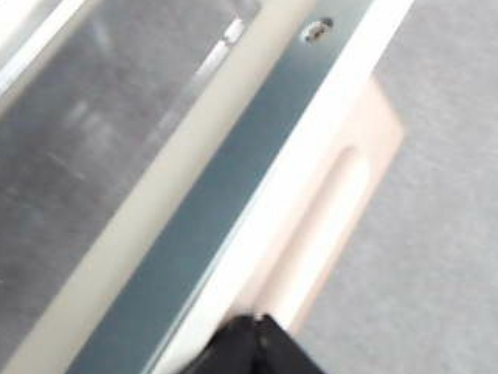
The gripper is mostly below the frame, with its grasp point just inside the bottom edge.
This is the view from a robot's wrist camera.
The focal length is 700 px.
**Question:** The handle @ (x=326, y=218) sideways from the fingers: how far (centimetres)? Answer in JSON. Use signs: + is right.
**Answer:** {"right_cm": 1.6}

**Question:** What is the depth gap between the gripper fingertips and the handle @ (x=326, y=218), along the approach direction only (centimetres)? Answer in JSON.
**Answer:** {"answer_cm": 4.5}

